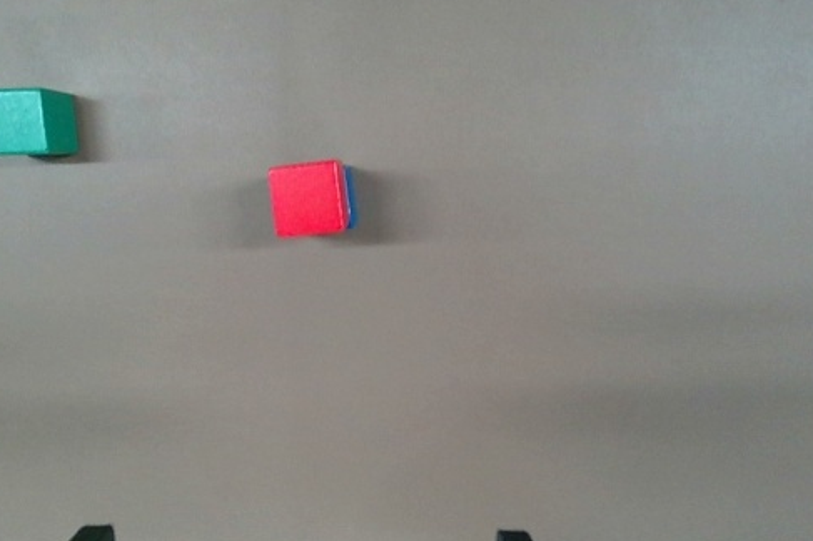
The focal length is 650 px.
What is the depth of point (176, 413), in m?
0.599
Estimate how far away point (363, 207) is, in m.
0.544
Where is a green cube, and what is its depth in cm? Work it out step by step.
Pixel: (29, 121)
Opposite edges: (30, 87), (30, 154)
Span in the image = 154 - 87 = 67 px
True span ~ 5.1 cm
Distance from the camera = focal length * true span / span in the image = 650 * 5.1 / 67 = 49.5 cm
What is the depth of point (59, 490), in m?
0.626
